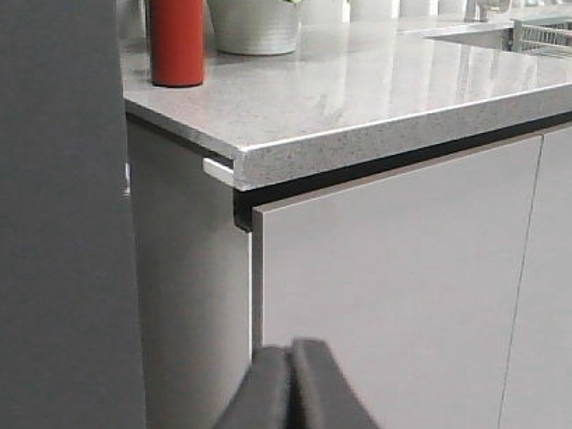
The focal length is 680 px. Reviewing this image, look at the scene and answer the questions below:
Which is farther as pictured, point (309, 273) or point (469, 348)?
point (469, 348)

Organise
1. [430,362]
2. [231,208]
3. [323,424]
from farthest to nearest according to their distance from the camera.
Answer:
[430,362] > [231,208] > [323,424]

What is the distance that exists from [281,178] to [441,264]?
1.041ft

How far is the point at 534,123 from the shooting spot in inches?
37.36

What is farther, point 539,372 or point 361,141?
point 539,372

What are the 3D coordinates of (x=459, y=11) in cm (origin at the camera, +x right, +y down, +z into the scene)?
(43.6, -51.0, 171.2)

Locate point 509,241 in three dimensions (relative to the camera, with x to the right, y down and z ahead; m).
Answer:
(0.315, 0.037, 0.964)

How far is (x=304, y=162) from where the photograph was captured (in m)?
0.670

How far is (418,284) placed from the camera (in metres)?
0.864

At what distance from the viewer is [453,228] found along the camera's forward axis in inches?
34.39

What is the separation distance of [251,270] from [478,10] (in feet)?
3.795

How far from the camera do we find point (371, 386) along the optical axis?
866mm

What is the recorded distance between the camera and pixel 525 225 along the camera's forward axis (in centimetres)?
98.1

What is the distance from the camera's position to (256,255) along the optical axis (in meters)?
0.686

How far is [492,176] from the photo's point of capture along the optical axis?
892 millimetres

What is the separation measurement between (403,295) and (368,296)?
0.066 m

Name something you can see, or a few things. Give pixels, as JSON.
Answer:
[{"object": "counter", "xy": [399, 74]}]

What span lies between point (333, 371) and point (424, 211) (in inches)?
29.00
